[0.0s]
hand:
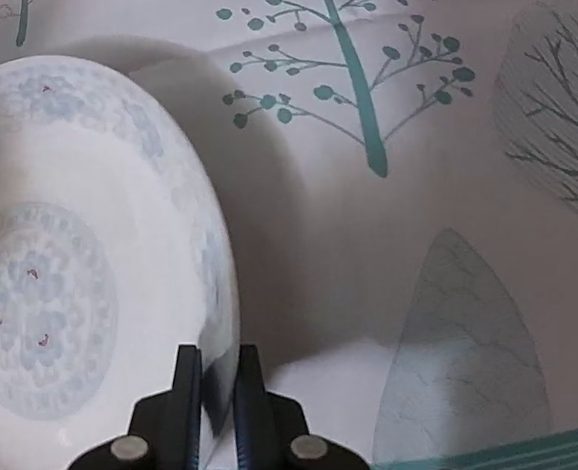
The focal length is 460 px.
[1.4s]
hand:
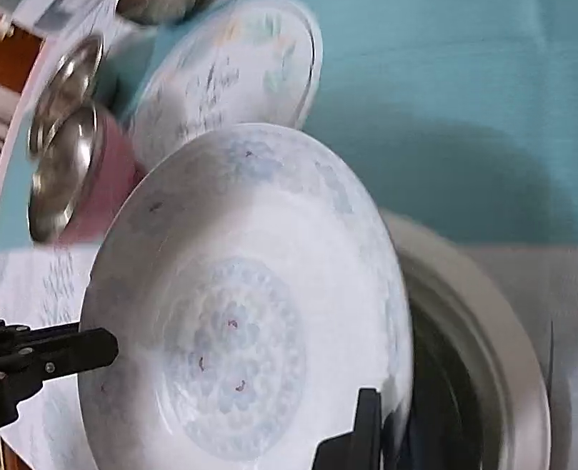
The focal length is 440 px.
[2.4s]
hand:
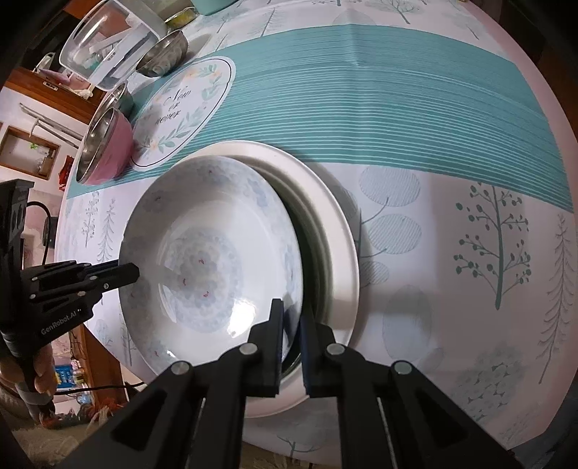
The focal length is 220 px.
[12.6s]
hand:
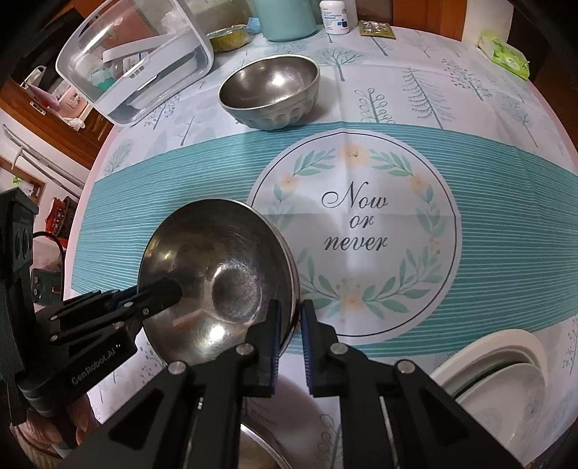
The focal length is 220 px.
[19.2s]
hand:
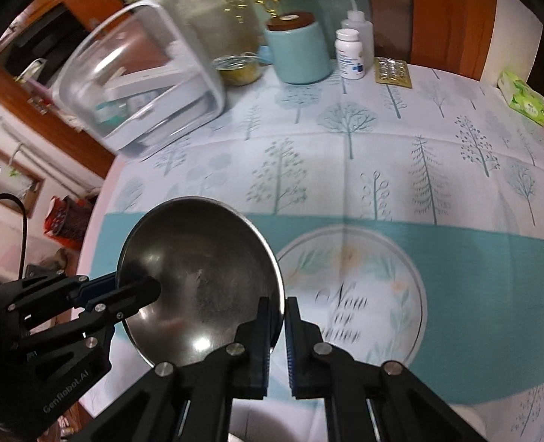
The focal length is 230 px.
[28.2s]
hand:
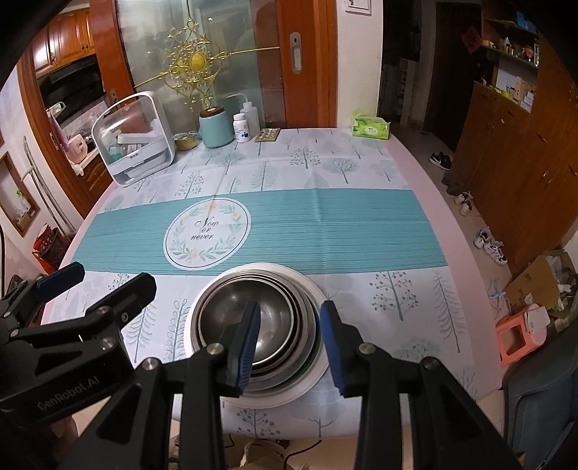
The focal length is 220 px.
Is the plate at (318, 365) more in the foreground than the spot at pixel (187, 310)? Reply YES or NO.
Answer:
YES
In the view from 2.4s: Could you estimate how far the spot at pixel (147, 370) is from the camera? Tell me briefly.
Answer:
It's roughly 7.6 in from the lens.
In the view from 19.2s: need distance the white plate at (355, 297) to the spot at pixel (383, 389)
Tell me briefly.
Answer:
approx 7.6 in
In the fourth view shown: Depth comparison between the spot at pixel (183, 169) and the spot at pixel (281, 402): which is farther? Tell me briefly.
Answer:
The spot at pixel (183, 169) is deeper.
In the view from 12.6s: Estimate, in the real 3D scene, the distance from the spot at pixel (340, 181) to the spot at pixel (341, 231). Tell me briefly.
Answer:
Approximately 1.9 in.
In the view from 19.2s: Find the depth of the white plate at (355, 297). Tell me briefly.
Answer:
That's 9.2 in.
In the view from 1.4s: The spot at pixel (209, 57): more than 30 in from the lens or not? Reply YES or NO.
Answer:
NO
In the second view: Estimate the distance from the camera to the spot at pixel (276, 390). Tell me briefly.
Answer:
I'd say 6.2 in.
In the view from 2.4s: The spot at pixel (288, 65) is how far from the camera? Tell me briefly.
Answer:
Its depth is about 7.0 in.
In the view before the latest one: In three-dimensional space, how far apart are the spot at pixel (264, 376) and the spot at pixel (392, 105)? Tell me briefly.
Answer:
16.2 in
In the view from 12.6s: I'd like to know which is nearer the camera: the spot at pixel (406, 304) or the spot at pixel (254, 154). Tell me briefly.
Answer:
Closer: the spot at pixel (406, 304)
